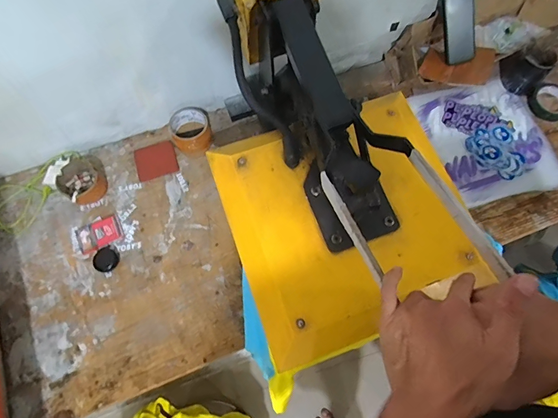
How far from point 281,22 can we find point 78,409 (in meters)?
0.740

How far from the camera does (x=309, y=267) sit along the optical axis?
0.556 m

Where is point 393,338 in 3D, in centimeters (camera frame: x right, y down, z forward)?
(10.2, 11.6, 32.2)

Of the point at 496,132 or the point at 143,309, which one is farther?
the point at 496,132

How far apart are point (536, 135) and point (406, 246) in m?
0.551

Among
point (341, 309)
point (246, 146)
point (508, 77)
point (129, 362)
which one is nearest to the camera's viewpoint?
point (341, 309)

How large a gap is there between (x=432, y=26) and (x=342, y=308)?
76.6 centimetres

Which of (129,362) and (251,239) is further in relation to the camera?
(129,362)

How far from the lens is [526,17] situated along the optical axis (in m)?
0.993

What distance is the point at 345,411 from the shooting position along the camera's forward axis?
1.340m

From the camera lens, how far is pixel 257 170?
0.616 metres

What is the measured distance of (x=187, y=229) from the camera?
2.610ft

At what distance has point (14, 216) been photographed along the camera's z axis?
2.669 ft

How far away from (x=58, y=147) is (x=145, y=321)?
43.9cm

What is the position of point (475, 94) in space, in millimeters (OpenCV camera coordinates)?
(495, -290, 900)

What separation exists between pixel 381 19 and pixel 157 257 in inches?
29.00

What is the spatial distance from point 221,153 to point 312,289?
277mm

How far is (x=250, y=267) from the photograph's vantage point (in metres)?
0.576

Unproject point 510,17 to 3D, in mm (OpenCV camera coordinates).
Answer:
(633, -526, 972)

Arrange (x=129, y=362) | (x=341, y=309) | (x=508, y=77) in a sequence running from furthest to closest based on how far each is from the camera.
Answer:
(x=508, y=77), (x=129, y=362), (x=341, y=309)

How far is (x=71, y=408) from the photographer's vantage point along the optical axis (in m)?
0.675

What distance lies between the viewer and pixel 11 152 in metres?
0.801

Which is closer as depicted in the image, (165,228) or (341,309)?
(341,309)
